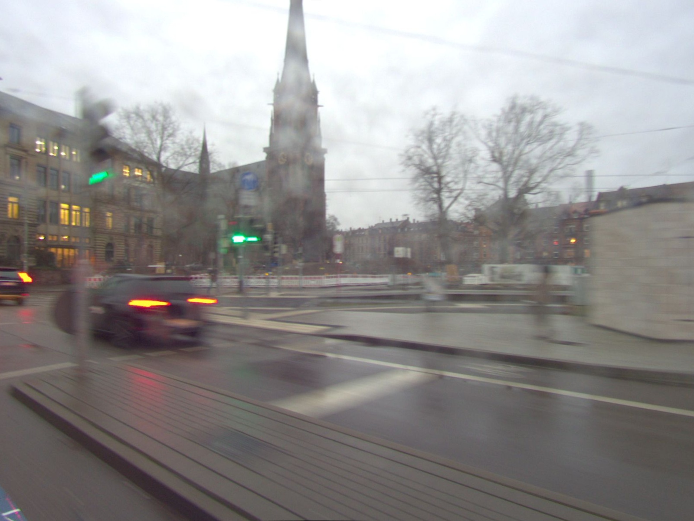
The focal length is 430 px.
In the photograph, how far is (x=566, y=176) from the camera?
4913cm

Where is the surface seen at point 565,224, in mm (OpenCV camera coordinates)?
(22657, -3635, 46580)

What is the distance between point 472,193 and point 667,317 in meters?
44.0

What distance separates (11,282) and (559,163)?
50.9m

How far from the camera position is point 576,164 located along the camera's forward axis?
48.7 metres

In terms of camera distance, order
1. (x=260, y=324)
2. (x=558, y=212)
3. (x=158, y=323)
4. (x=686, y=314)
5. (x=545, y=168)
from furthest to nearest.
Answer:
(x=545, y=168), (x=558, y=212), (x=260, y=324), (x=686, y=314), (x=158, y=323)

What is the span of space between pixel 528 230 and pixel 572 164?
801 centimetres

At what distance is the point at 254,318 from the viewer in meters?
13.8

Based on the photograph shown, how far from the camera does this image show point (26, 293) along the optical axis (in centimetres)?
1706

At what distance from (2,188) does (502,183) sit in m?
58.1

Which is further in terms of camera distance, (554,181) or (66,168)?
(66,168)

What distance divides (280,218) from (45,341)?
5266 cm

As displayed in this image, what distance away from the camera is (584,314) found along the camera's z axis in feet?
44.0

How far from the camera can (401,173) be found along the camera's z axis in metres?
54.2

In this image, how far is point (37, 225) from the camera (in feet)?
173

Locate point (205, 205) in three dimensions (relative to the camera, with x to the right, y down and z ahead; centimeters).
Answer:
(-1621, -618, 4866)

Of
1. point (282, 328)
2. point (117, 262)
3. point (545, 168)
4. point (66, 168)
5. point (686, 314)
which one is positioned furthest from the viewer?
point (117, 262)

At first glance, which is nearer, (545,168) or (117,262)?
(545,168)

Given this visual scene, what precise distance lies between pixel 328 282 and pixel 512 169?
1015 inches

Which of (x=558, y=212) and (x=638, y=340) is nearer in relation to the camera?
(x=638, y=340)

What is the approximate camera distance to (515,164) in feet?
163

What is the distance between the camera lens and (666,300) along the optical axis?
915 centimetres

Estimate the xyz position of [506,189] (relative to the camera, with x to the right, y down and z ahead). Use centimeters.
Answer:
(1830, -791, 5132)
